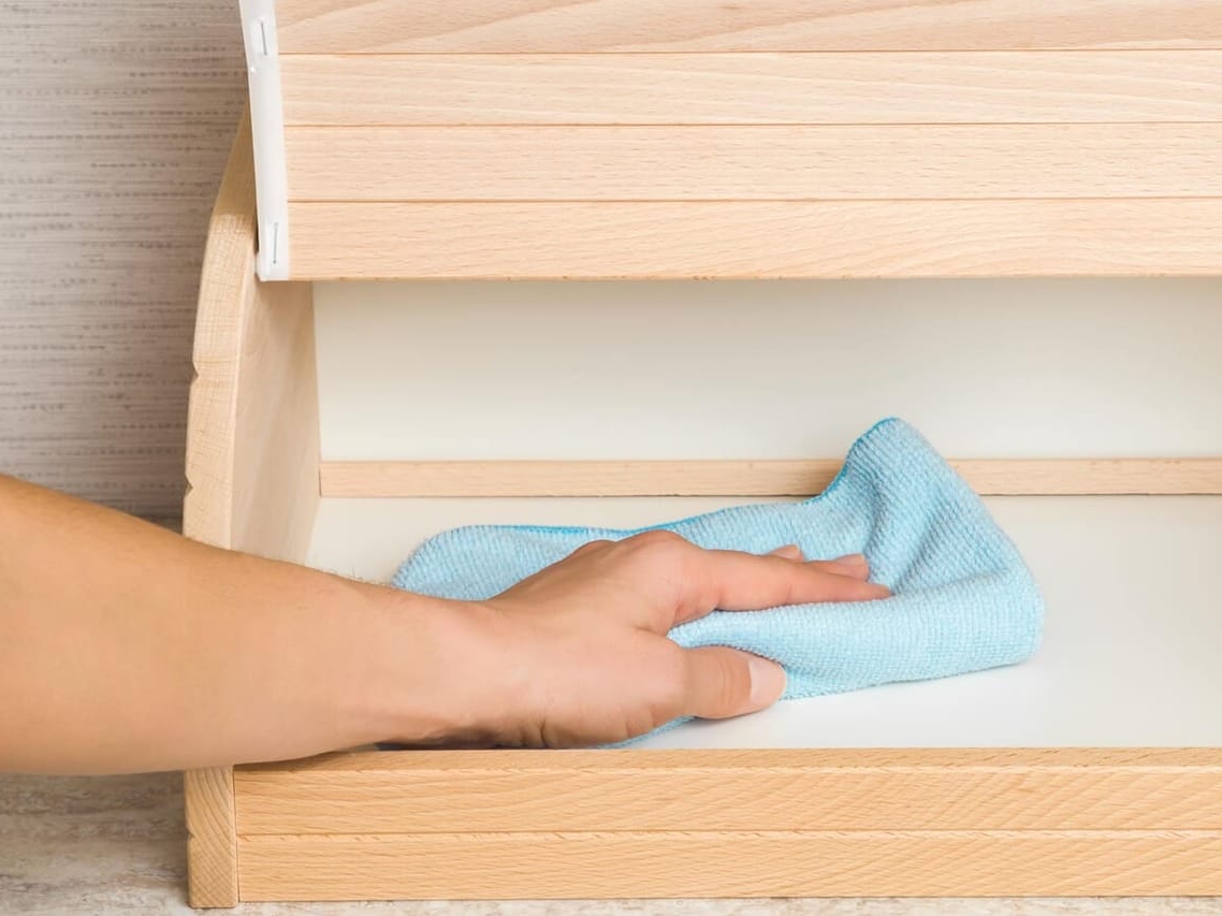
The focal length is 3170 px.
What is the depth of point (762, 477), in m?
1.057
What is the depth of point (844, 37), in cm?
84.0
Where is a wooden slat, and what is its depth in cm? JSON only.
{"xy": [881, 793], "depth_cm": 83.4}
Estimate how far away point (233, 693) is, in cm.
77.8
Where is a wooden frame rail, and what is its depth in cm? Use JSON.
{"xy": [827, 473], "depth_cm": 105.7}
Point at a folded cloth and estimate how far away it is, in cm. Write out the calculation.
Pixel: (846, 515)
Endpoints: (408, 561), (1033, 586)
Apparent span = √((1033 − 408)² + (586 − 561)²) = 625 px
True span ≈ 18.8 cm
Distance from the camera = focal length × true span / apparent span = 3170 × 18.8 / 625 = 95.4 cm
